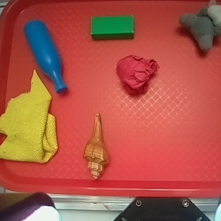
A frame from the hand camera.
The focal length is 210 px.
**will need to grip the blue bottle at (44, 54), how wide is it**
Just about 3.4 cm.

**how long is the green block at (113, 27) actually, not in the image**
It's 6.4 cm long.

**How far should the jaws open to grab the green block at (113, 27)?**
Close to 3.5 cm.

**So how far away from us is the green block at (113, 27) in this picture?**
About 30.7 cm from the camera.

